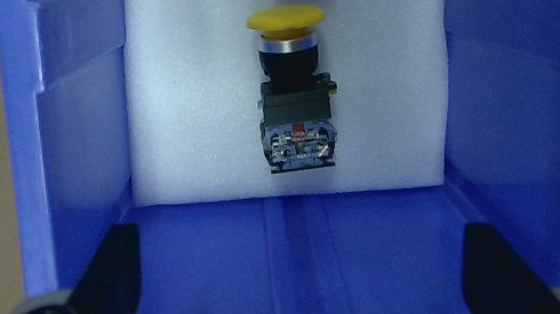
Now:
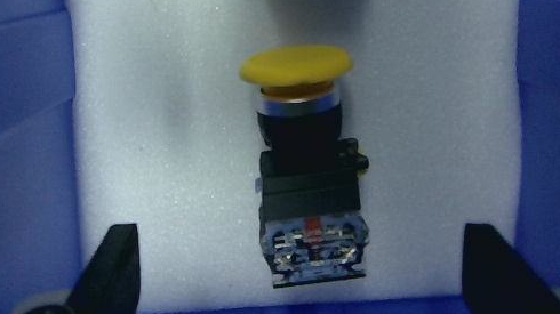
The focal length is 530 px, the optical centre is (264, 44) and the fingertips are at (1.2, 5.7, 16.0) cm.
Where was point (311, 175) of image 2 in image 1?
[296, 94]
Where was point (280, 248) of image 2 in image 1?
[276, 145]
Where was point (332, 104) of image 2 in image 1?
[311, 44]
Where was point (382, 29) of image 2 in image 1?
out of view
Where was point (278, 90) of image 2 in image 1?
[273, 34]
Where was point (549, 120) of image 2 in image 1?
[466, 58]
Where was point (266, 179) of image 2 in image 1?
[266, 97]
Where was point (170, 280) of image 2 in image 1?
[196, 178]
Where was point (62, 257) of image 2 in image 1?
[117, 160]
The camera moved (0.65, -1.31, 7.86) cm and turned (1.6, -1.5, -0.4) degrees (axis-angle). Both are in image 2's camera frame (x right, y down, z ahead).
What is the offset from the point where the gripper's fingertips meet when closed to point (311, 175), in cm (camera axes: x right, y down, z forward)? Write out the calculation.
Match in image 1: (296, 94)
Lens distortion: small
With the camera's turn undone = (296, 94) rotated by (-1.6, 1.5, 0.4) degrees = (310, 109)
Parallax in y = 109 - 175 = -66 px
Pixels from centre = 109 - 44 = 65 px
Depth = (focal length · move down - pixels from centre · move ahead) / parallax = (530 · (-1.31) - 65 · 7.86) / (-66) = (-694.3 - 510.9) / (-66) = -1205.2 / (-66) = 18.3 cm
Right of the camera = (x - centre x) · depth / focal length = (311 - 264) · 18.3 / 530 = 1.6 cm
Down from the camera = (y - centre y) · depth / focal length = (175 - 44) · 18.3 / 530 = 4.5 cm
Offset = (right, down, depth) - fingertips = (1.6, 4.5, 18.3) - (1.2, 5.7, 16.0) = (0.4, -1.2, 2.3) cm
Between the fingers? no
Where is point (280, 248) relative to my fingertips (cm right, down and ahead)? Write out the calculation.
Match in image 1: (276, 145)
Lens distortion: small
With the camera's turn undone = (276, 145) rotated by (-1.6, 1.5, 0.4) degrees = (289, 161)
Parallax in y = 161 - 248 = -87 px
Pixels from centre = 161 - 44 = 117 px
Depth = (focal length · move down - pixels from centre · move ahead) / parallax = (530 · (-1.31) - 117 · 7.86) / (-87) = (-694.3 - 919.62) / (-87) = -1613.92 / (-87) = 18.6 cm
Right of the camera = (x - centre x) · depth / focal length = (280 - 264) · 18.6 / 530 = 0.6 cm
Down from the camera = (y - centre y) · depth / focal length = (248 - 44) · 18.6 / 530 = 7.2 cm
Offset = (right, down, depth) - fingertips = (0.6, 7.2, 18.6) - (1.2, 5.7, 16.0) = (-0.6, 1.5, 2.6) cm
Between the fingers? no
